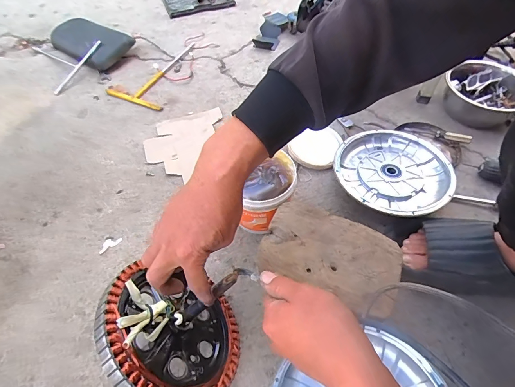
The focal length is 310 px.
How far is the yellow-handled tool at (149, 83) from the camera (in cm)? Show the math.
Opposite edges: (105, 92), (195, 44)
Physical size across the line of sight ≈ 28.4 cm
Apparent size = sqrt((195 - 105)^2 + (92 - 44)^2) = 102 px
Depth = focal length * physical size / apparent size = 310 * 28.4 / 102 = 86.3 cm
